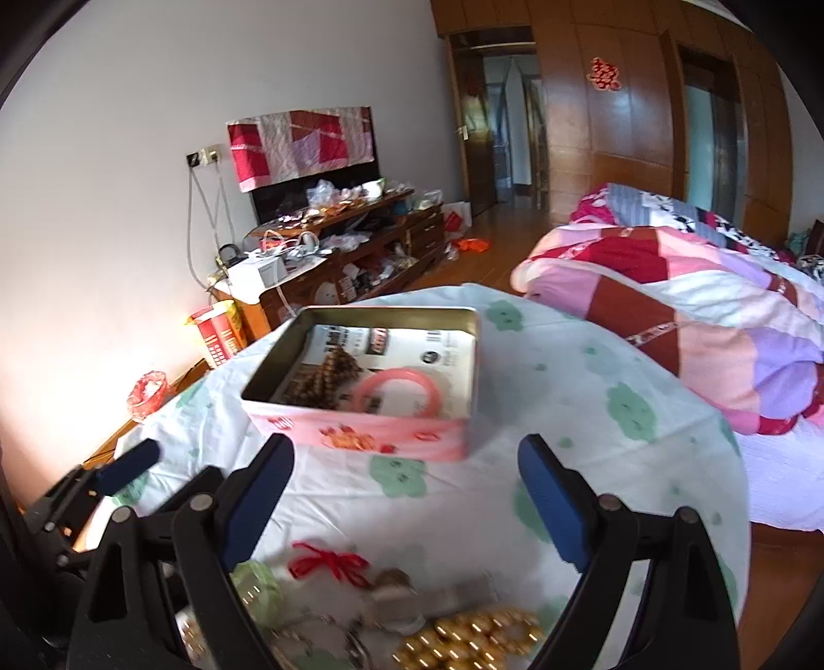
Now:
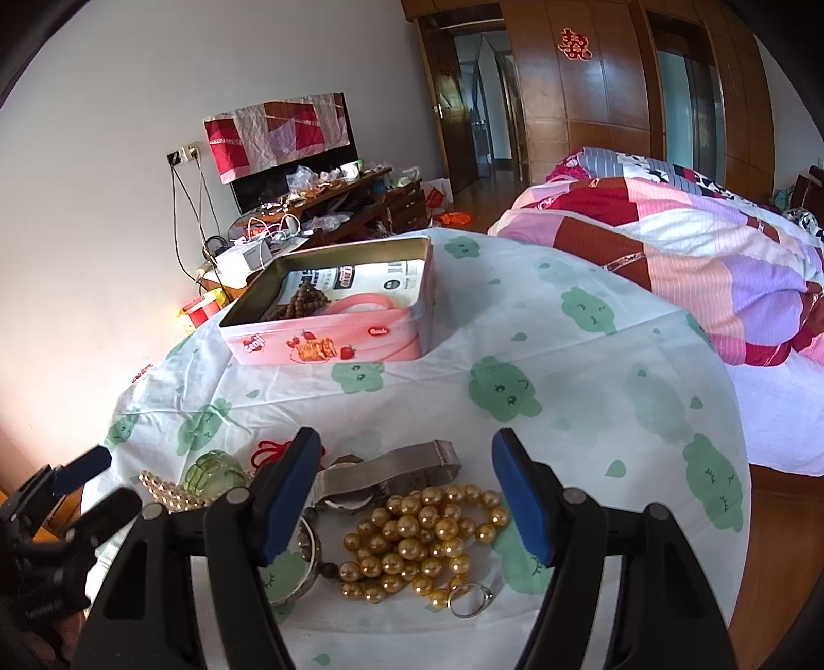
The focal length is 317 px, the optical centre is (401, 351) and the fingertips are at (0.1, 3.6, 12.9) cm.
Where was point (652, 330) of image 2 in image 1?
[688, 439]
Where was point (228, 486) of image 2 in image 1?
[263, 603]
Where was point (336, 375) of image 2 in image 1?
[374, 472]
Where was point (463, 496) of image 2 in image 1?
[509, 622]
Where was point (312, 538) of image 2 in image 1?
[362, 650]
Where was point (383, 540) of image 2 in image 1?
[432, 659]
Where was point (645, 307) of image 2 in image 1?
[684, 411]
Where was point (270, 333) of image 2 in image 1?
[301, 417]
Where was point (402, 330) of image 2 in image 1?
[452, 439]
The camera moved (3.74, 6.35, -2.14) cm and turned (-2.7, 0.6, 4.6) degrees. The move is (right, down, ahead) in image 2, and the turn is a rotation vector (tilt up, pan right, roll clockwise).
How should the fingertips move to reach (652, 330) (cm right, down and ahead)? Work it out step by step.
Match in image 1: (688, 439)
Lens distortion: too large to triangulate
Depth ~ 20.2 cm
Right of the camera ~ 20.9 cm
Down from the camera ~ -1.8 cm
From the fingertips = (right, down, depth) - fingertips = (20.9, -1.8, 20.2) - (0.1, 3.6, 12.9) = (20.8, -5.4, 7.3) cm
Between the fingers? no
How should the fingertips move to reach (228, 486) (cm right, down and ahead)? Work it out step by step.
Match in image 1: (263, 603)
Lens distortion: too large to triangulate
Depth ~ 17.0 cm
Right of the camera ~ -11.3 cm
Down from the camera ~ 8.8 cm
From the fingertips = (right, down, depth) - fingertips = (-11.3, 8.8, 17.0) - (0.1, 3.6, 12.9) = (-11.4, 5.2, 4.1) cm
Between the fingers? no
